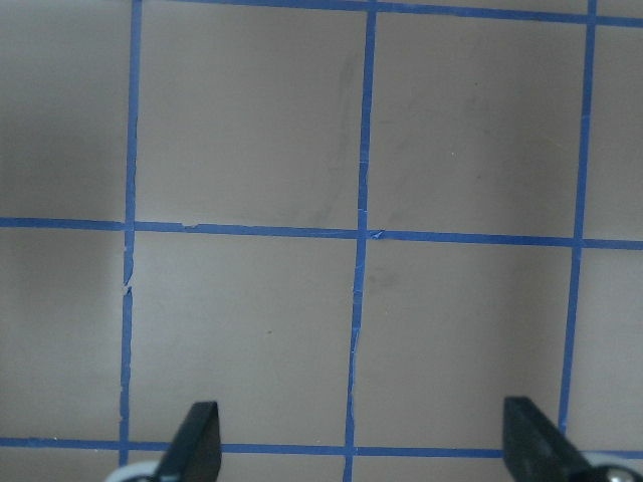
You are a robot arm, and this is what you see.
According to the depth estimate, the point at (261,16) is 0.479 m from the camera.
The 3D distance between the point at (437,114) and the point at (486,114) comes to 0.053 m.
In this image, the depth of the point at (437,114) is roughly 0.491 m.
